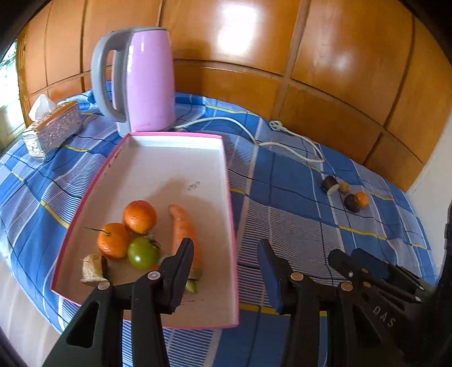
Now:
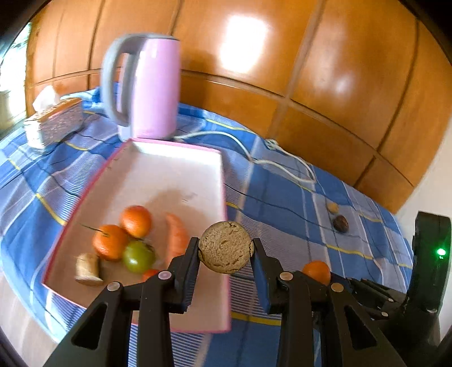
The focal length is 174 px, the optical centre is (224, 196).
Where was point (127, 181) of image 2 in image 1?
[129, 177]
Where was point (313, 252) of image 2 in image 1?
[326, 235]
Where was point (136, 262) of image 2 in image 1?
[140, 260]
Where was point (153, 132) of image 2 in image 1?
[151, 124]
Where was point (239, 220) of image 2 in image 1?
[247, 206]
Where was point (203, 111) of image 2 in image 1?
[202, 98]
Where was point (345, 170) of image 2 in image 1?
[353, 148]
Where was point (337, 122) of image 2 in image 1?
[341, 99]
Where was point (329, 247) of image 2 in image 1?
[342, 229]
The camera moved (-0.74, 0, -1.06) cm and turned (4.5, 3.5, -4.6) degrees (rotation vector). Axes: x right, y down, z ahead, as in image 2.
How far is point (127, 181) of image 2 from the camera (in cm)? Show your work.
Same point in image 1: (129, 177)
Lens distortion: too large to triangulate
Estimated depth ~ 24.3 cm
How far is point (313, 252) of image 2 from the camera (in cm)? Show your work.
Same point in image 1: (326, 235)
Lens distortion: too large to triangulate
Estimated depth ~ 24.6 cm
